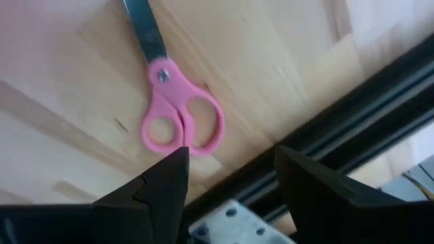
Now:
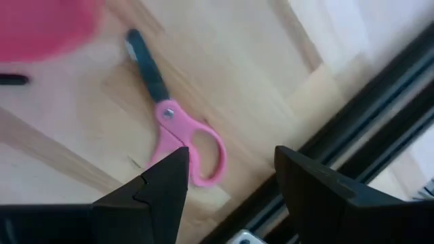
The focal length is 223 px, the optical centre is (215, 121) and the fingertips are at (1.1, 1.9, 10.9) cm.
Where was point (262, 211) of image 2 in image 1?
[253, 185]
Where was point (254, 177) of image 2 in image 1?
[250, 148]
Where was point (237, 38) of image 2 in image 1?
out of view
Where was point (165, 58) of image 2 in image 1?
[164, 6]
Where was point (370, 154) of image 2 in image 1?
[372, 138]
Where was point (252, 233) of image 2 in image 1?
[240, 203]
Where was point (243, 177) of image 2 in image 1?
[238, 147]
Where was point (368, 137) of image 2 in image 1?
[376, 120]
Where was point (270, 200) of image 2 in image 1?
[263, 176]
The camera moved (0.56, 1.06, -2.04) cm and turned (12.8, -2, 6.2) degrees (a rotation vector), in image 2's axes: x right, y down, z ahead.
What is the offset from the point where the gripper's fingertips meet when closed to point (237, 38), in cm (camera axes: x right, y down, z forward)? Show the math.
Match in image 1: out of view, so can't triangulate
Depth by eye ≈ 15.1 cm
Right of the camera = (x − centre x) × depth ÷ focal length = (237 − 215) × 15.1 ÷ 223 = 1.5 cm
Down from the camera = (y − centre y) × depth ÷ focal length = (38 − 121) × 15.1 ÷ 223 = -5.6 cm
Offset = (right, down, depth) − fingertips = (1.5, -5.6, 15.1) − (1.1, 1.9, 10.9) = (0.4, -7.5, 4.2) cm
Between the fingers? no
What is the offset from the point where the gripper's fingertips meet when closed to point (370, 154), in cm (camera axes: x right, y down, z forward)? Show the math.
Match in image 1: (372, 138)
Lens distortion: small
Corrected for the turn = (372, 138) rotated by (-12.8, 2, -6.2) degrees = (394, 172)
Parallax in x = 394 − 370 = 24 px
Pixels from centre = 394 − 215 = 179 px
Depth = (focal length × move right − pixels from centre × move ahead) ÷ parallax = (223 × 0.56 − 179 × (-2.04)) ÷ 24 = (124.88 − (-365.16)) ÷ 24 = 490.04 ÷ 24 = 20.4 cm
Right of the camera ≈ 14.4 cm
Down from the camera ≈ 3.1 cm
Offset = (right, down, depth) − fingertips = (14.4, 3.1, 20.4) − (1.1, 1.9, 10.9) = (13.3, 1.2, 9.5) cm
Between the fingers? no
